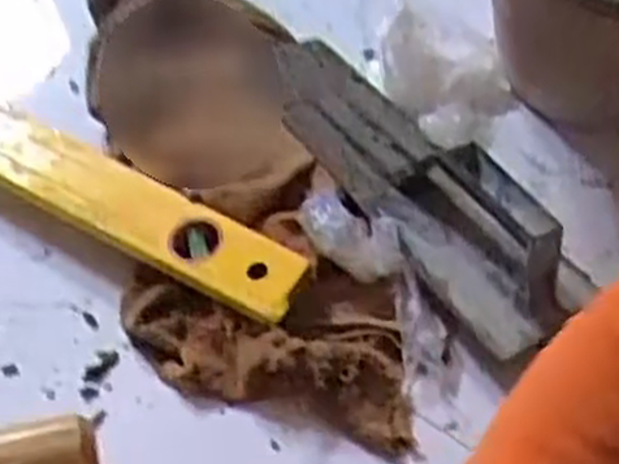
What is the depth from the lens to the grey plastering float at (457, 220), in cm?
67.0
